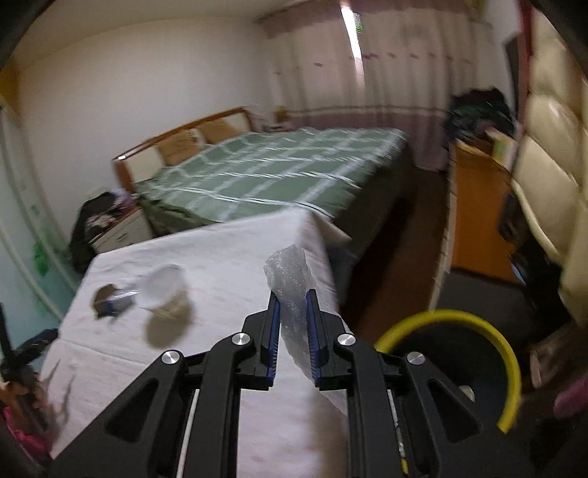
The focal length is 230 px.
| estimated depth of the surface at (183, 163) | 1951 mm |
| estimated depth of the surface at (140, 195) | 1779 mm |
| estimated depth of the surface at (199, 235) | 446 mm |
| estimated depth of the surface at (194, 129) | 2263 mm |
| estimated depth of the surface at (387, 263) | 1375 mm |
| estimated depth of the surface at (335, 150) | 1439 mm |
